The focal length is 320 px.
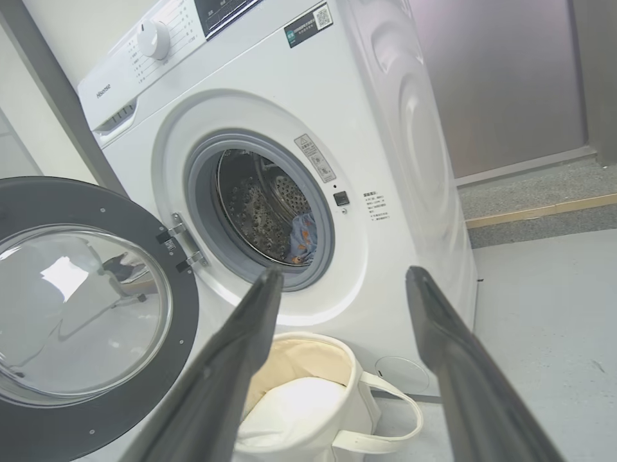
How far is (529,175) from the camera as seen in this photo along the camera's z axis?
105.5cm

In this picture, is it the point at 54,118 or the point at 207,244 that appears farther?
the point at 54,118

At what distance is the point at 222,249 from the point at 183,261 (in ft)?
0.274

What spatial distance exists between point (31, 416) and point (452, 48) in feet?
4.540

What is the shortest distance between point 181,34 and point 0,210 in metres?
0.372

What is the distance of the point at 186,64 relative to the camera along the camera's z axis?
1.669 feet

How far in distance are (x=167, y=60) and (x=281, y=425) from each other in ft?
2.249

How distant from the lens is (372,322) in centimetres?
57.0

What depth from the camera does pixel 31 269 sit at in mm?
521

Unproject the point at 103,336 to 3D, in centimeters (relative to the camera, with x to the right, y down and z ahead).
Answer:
(-35.1, 18.2, 58.0)

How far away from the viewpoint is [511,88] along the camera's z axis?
1008 millimetres

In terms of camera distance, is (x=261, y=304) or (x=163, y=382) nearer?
(x=261, y=304)

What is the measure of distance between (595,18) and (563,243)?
0.670 metres

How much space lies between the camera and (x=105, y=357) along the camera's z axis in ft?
1.889

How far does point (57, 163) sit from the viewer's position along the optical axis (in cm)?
187.7

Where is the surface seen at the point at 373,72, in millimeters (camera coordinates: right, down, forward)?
(89, -219, 427)

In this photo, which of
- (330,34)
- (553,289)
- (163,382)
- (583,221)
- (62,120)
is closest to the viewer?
(330,34)

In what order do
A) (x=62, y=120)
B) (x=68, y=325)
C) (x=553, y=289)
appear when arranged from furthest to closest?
(x=62, y=120) > (x=553, y=289) > (x=68, y=325)

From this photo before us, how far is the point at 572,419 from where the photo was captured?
1.575 ft

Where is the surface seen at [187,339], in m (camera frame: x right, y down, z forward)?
(-0.248, 0.222, 0.681)

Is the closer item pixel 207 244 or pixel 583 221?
pixel 207 244

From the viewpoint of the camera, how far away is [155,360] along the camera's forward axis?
0.626 m

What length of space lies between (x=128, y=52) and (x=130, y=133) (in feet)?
0.470
